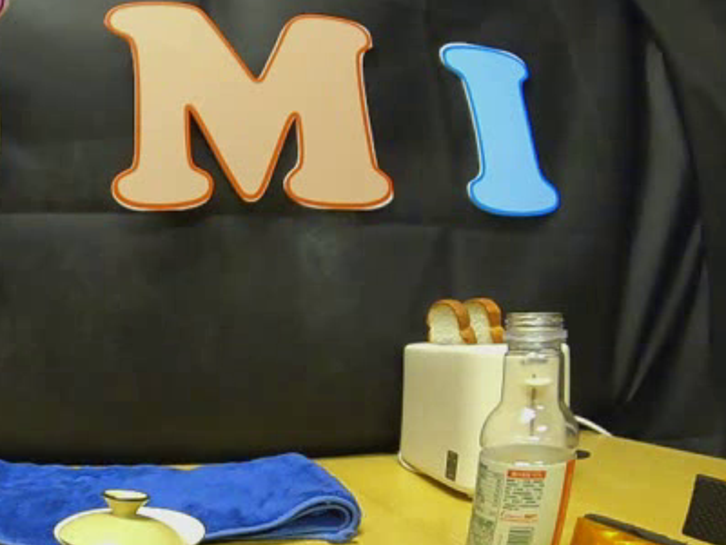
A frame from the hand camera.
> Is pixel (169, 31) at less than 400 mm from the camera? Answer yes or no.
no
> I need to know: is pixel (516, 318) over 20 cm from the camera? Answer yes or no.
yes
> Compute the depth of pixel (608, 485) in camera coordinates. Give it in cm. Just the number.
53.4
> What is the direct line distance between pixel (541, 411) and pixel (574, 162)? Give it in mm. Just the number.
673
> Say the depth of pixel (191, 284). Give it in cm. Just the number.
64.7
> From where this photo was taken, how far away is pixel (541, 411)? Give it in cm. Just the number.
31.6
